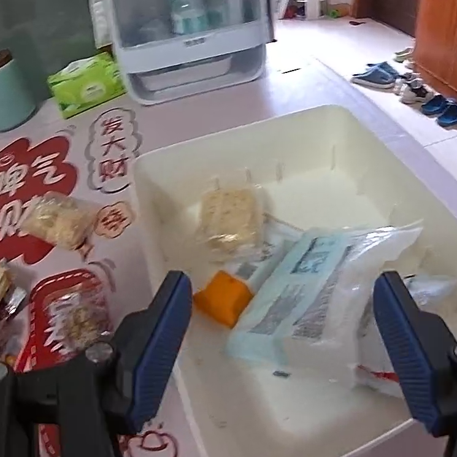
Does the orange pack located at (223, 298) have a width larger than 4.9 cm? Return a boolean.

false

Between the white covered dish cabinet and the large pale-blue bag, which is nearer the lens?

the large pale-blue bag

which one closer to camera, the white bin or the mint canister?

the white bin

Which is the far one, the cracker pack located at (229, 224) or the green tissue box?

the green tissue box

